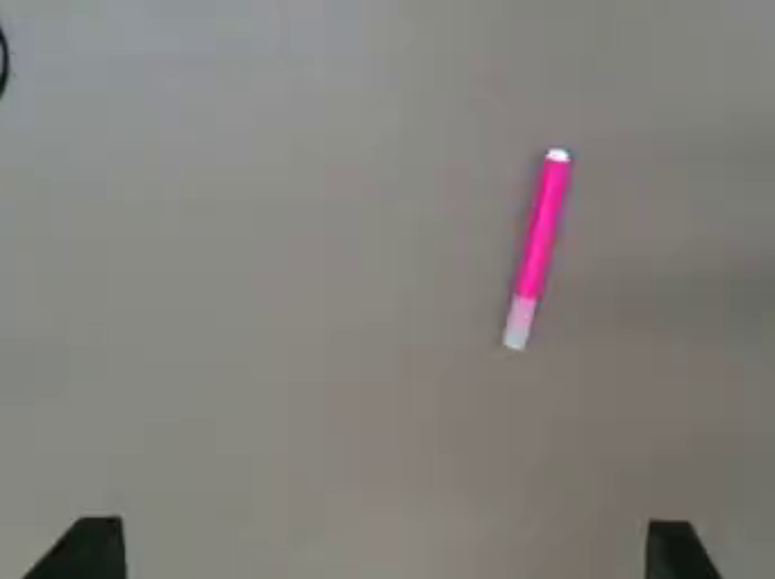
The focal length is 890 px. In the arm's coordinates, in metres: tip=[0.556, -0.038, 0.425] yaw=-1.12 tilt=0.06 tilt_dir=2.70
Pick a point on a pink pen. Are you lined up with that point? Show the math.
Pink pen: at (532, 275)
Going straight down, the gripper lands at: (468, 218)
Gap right in the picture ≈ 0.042 m
Gap up in the picture ≈ -0.035 m
Picture right, in the arm's axes = (cos(yaw), sin(yaw)) = (cos(-1.12), sin(-1.12)) = (0.436, -0.900)
Picture up, in the arm's axes = (-sin(yaw), cos(yaw)) = (0.900, 0.436)
Move = gap right × picture right + gap up × picture up = 0.042 × (0.436, -0.900) + (-0.035) × (0.900, 0.436) = (-0.013, -0.053) m
New position = tip + move = (0.556, -0.038) + (-0.013, -0.053) = (0.543, -0.091) m
Length of the move = √((-0.013)² + (-0.053)²) = 0.055 m
Lined up (within 0.02 m)? 0.055 ≥ 0.02, so no
